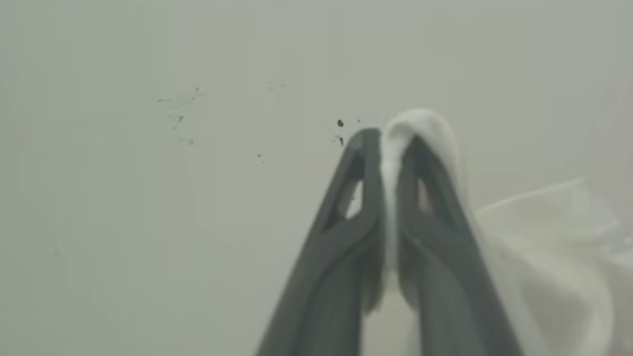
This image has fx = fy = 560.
<question>If I'm looking through this camera, how far away is pixel (181,329)?</question>
<answer>35.0 cm</answer>
<question>If I'm looking through this camera, how far away is pixel (75,158)?</question>
<answer>36.3 cm</answer>
<question>If I'm looking through this camera, how far away is pixel (285,129)?</question>
<answer>37.4 cm</answer>
<question>If I'm looking through this camera, how far away is pixel (71,70)?</question>
<answer>36.9 cm</answer>
<question>If I'm looking through this camera, how far away is pixel (69,98)?</question>
<answer>36.8 cm</answer>
<question>If I'm looking through this camera, how far away is pixel (48,87)?</question>
<answer>36.7 cm</answer>
<question>Tell me the distance between the camera and pixel (228,36).</question>
<answer>36.8 cm</answer>
<question>What's the length of the vector from pixel (285,129) to pixel (181,329)?</question>
<answer>13.4 cm</answer>
